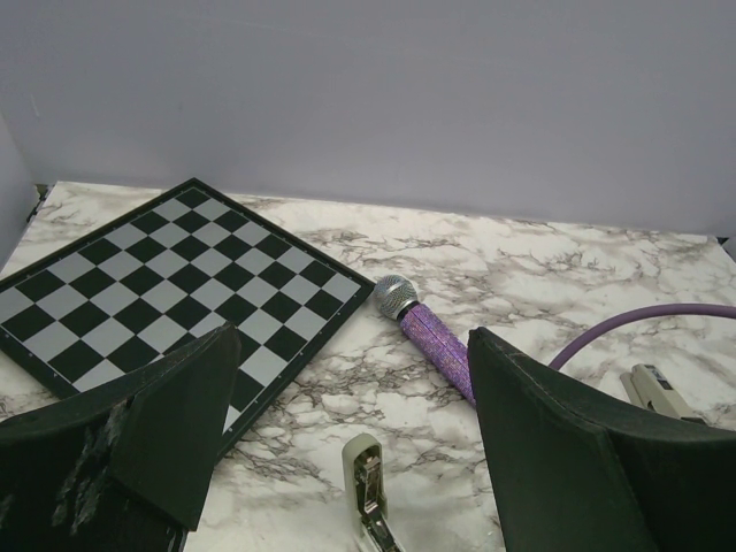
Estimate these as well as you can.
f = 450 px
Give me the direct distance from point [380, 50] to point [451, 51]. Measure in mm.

approx 90 millimetres

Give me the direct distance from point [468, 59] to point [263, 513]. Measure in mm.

approx 563 millimetres

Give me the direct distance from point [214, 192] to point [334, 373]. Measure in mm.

approx 321 millimetres

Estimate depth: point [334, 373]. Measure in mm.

498 millimetres, roughly.

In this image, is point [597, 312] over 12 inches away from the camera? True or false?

true

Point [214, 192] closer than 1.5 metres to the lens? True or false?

true

